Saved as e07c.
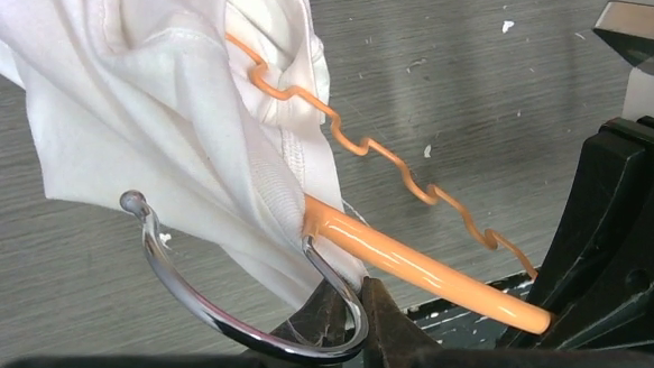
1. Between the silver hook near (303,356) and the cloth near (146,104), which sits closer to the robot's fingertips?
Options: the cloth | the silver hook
the silver hook
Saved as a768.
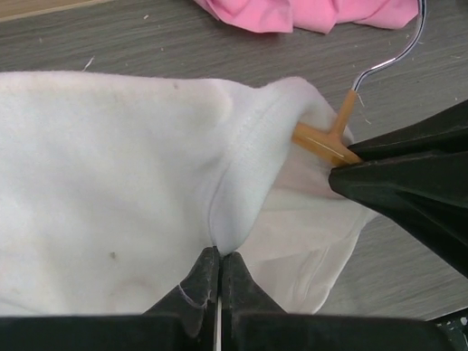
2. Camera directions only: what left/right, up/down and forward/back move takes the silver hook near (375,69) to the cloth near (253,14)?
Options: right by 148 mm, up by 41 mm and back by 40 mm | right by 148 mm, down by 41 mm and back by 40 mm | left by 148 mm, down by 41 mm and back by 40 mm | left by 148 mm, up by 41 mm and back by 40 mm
left by 148 mm, up by 41 mm and back by 40 mm
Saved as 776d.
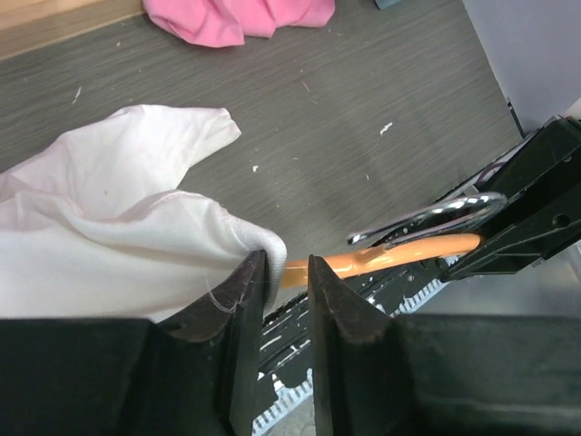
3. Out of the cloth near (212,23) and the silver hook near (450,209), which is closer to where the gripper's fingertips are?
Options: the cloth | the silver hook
the silver hook
